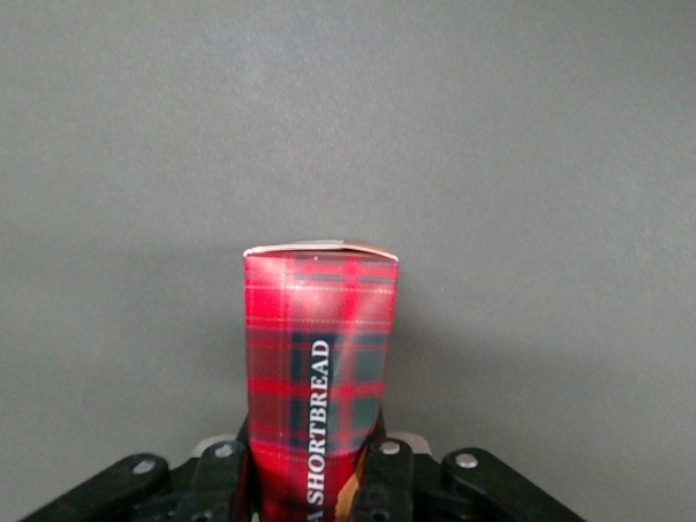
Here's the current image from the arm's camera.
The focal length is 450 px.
Between the surface at (252, 514) and the red cookie box at pixel (317, 386), what's the distance? Answer in cm.
Answer: 4.5 centimeters
camera to the surface at (252, 514) distance pls
Answer in cm.
Answer: 12.7 centimeters
I'd like the distance from the camera to the surface at (284, 490). Answer in cm.
Answer: 12.0 centimeters
